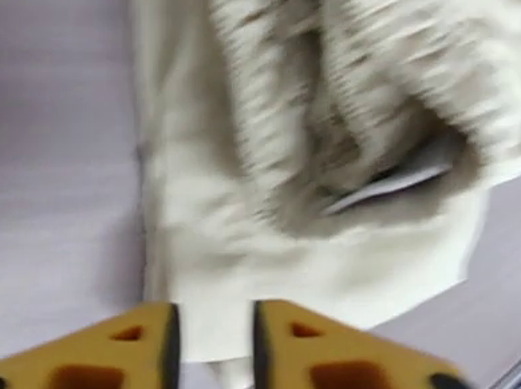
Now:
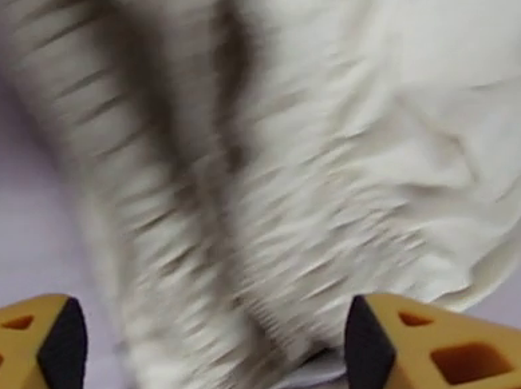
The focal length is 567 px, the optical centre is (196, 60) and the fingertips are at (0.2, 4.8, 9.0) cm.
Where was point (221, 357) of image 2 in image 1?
[275, 162]
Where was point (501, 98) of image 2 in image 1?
out of view
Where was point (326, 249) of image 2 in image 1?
[424, 18]
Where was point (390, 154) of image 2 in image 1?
out of view
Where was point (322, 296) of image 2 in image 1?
[424, 61]
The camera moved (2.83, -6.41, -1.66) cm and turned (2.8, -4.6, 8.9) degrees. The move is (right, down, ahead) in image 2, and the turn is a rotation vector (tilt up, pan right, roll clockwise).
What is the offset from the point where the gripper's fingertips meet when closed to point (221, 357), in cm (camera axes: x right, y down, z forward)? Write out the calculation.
In image 1: (275, 162)
Lens distortion: too large to triangulate
Depth ≈ 16.1 cm
Right of the camera ≈ 0.8 cm
Down from the camera ≈ 9.5 cm
Offset = (right, down, depth) − fingertips = (0.8, 9.5, 16.1) − (0.2, 4.8, 9.0) = (0.6, 4.7, 7.1) cm
Is that point where the fingertips would close? no
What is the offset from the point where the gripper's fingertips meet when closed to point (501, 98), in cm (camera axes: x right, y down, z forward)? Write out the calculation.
In image 1: out of view, so can't triangulate
Depth ≈ 20.1 cm
Right of the camera ≈ 12.2 cm
Down from the camera ≈ 1.5 cm
Offset = (right, down, depth) − fingertips = (12.2, 1.5, 20.1) − (0.2, 4.8, 9.0) = (12.0, -3.3, 11.1) cm
Is that point where the fingertips would close? no
